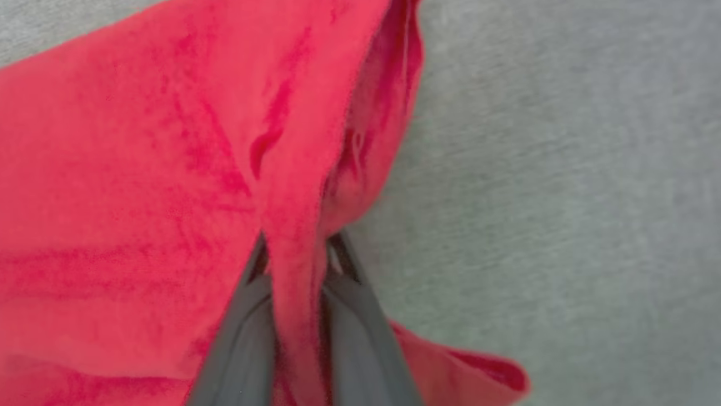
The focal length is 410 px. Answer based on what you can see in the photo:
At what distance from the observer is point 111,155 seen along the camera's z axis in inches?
4.99

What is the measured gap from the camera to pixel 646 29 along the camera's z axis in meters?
0.137

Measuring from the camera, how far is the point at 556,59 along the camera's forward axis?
0.136 meters

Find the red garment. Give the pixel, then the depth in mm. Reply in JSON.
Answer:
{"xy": [40, 212], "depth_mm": 125}

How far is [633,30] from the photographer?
0.137m

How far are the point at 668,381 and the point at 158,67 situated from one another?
18.6 centimetres

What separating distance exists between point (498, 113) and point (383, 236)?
0.172ft

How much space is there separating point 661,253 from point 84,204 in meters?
0.184

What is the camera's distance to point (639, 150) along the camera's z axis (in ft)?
0.445

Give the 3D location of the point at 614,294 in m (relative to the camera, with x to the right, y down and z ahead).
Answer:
(0.076, 0.028, 0.135)

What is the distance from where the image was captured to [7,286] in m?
0.128

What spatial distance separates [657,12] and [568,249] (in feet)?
0.259

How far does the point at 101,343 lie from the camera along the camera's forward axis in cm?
12.4

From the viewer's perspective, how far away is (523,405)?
13.3 cm

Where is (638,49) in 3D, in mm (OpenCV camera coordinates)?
(85, -47, 137)
